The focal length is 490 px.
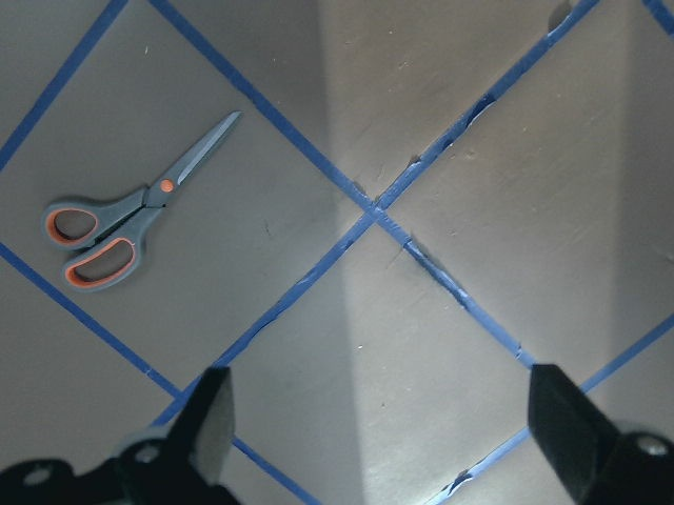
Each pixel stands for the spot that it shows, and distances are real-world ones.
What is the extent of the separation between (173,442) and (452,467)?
394mm

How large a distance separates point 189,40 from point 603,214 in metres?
0.336

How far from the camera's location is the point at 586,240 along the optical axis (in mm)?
383

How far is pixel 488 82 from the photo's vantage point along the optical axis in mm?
356

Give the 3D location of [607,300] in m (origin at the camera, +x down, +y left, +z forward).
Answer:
(0.040, -0.209, 0.394)

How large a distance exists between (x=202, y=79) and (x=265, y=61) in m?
0.049

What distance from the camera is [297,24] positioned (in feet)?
1.153

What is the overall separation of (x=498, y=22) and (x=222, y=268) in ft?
0.908

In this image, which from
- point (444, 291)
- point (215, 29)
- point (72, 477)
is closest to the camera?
point (72, 477)

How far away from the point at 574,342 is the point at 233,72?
13.51 inches

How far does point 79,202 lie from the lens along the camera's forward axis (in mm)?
387

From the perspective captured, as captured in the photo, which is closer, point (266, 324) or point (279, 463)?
point (266, 324)

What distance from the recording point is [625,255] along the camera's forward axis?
0.385m

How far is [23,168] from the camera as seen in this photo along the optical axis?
0.385 metres

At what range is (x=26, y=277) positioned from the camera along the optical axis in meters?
0.407

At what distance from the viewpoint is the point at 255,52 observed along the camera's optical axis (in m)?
0.357

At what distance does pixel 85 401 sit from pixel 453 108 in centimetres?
39.6

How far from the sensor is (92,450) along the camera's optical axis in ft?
1.463

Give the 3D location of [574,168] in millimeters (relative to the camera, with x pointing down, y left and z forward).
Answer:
(-62, -172, 369)

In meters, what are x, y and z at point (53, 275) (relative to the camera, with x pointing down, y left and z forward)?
(0.020, 0.242, 0.406)

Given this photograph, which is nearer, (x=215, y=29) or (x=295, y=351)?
(x=215, y=29)

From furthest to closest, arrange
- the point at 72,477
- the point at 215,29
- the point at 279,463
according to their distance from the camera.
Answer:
the point at 279,463, the point at 215,29, the point at 72,477

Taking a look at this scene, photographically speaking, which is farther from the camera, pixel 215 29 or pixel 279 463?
pixel 279 463
